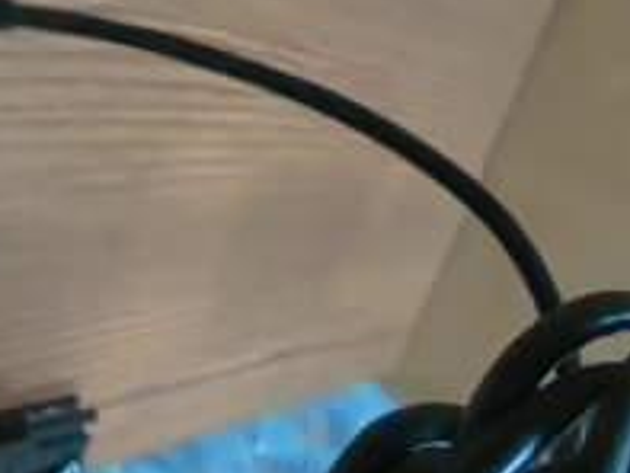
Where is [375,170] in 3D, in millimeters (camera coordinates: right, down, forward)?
(42, -44, 703)

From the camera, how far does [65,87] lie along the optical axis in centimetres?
44.8

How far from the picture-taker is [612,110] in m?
0.79

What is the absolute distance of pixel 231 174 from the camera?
0.57 metres

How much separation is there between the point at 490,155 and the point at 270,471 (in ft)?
1.25

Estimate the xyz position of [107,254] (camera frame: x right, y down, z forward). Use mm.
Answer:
(-101, 9, 520)

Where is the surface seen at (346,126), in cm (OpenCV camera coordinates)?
(2.1, -6.9, 64.9)

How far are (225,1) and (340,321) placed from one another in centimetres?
32.3

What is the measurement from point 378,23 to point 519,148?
0.838 ft

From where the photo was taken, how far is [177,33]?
48.8 cm

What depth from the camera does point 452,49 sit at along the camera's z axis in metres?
0.71

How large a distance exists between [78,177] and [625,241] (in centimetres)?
46.9

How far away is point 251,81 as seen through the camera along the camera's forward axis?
54.8 cm

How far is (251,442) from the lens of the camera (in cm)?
101.9

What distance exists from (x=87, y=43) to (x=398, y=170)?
32.5 cm

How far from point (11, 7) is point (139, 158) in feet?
0.38

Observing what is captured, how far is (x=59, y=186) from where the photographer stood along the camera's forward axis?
1.549 ft

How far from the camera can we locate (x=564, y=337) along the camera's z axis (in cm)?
10.8
